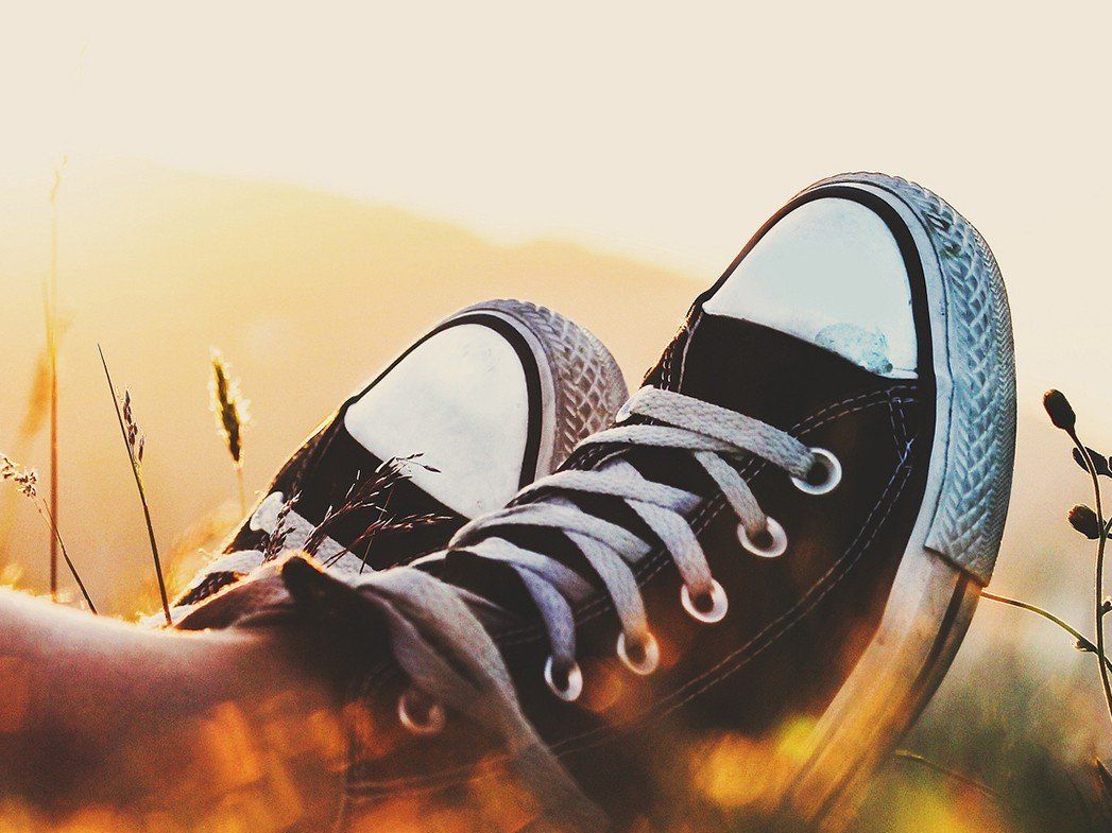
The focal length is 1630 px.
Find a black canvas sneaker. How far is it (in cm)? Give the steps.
Location: (721, 535)
Edges: (355, 803), (1003, 296)
Size in pixels = sqrt((1003 - 355)^2 + (803 - 296)^2) = 823 px
Physical size: about 23.2 cm
Depth = focal length * physical size / size in pixels = 1630 * 23.2 / 823 = 45.9 cm
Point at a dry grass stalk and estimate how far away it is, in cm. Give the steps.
Location: (52, 382)
Edges: (56, 597), (61, 158)
Size in pixels = sqrt((61 - 56)^2 + (597 - 158)^2) = 439 px
Physical size: about 13.3 cm
Depth = focal length * physical size / size in pixels = 1630 * 13.3 / 439 = 49.4 cm
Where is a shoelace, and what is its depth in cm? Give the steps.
Location: (557, 588)
Edges: (401, 710), (776, 429)
Size in pixels = sqrt((776 - 401)^2 + (710 - 429)^2) = 469 px
Physical size: about 12.4 cm
Depth = focal length * physical size / size in pixels = 1630 * 12.4 / 469 = 43.1 cm
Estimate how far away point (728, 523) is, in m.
0.463
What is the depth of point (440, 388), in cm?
62.4
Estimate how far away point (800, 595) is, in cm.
45.0
